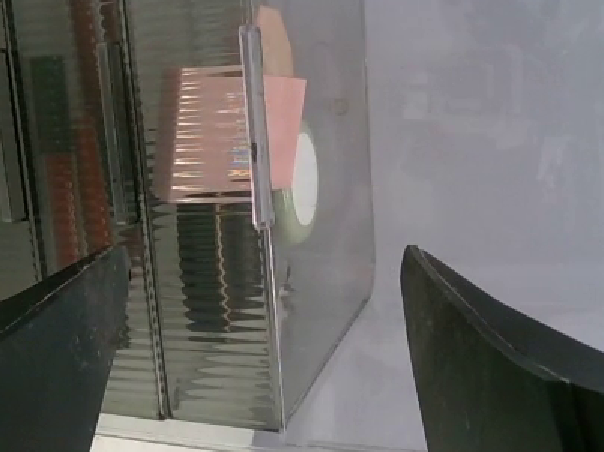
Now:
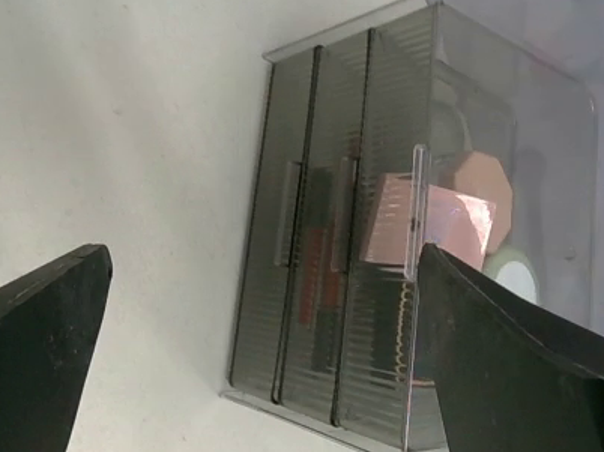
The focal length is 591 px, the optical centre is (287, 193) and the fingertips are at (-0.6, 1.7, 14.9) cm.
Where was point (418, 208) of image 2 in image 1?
[258, 126]
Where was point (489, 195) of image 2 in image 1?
[279, 65]
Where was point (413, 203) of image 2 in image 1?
[249, 118]
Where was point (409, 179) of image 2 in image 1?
[226, 78]
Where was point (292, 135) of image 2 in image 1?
out of view
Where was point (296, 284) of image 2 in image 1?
[46, 244]
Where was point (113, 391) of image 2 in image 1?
out of view
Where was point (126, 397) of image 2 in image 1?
out of view
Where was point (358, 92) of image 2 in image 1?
out of view
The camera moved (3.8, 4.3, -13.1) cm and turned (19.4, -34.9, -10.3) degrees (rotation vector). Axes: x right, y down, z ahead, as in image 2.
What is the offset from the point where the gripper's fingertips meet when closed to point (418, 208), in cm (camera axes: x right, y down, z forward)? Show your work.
In image 1: (258, 126)
Lens distortion: small
Without the rotation = (258, 126) rotated by (-19.4, 34.9, 10.3) degrees = (659, 375)
Shift in x = 659 - 418 = 241 px
Pixels from centre = 659 - 287 = 372 px
Depth = (focal length × move right - pixels from centre × move ahead) / shift = (591 × 3.8 - 372 × (-13.1)) / 241 = (2245.8 - (-4873.2)) / 241 = 7119 / 241 = 29.5 cm
Right of the camera = (x - centre x) × depth / focal length = (418 - 287) × 29.5 / 591 = 6.5 cm
Down from the camera = (y - centre y) × depth / focal length = (208 - 193) × 29.5 / 591 = 0.7 cm
Offset = (right, down, depth) - fingertips = (6.5, 0.7, 29.5) - (-0.6, 1.7, 14.9) = (7.1, -1.0, 14.6) cm
Would closing now pinch that exact spot? no
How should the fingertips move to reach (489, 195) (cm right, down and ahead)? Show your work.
In image 1: (279, 65)
Lens distortion: small
Without the rotation = (279, 65) rotated by (-19.4, 34.9, 10.3) degrees = (696, 307)
Shift in x = 696 - 489 = 207 px
Pixels from centre = 696 - 287 = 409 px
Depth = (focal length × move right - pixels from centre × move ahead) / shift = (591 × 3.8 - 409 × (-13.1)) / 207 = (2245.8 - (-5357.9)) / 207 = 7603.7 / 207 = 36.7 cm
Right of the camera = (x - centre x) × depth / focal length = (489 - 287) × 36.7 / 591 = 12.5 cm
Down from the camera = (y - centre y) × depth / focal length = (195 - 193) × 36.7 / 591 = 0.1 cm
Offset = (right, down, depth) - fingertips = (12.5, 0.1, 36.7) - (-0.6, 1.7, 14.9) = (13.1, -1.6, 21.8) cm
Would closing now pinch that exact spot? no
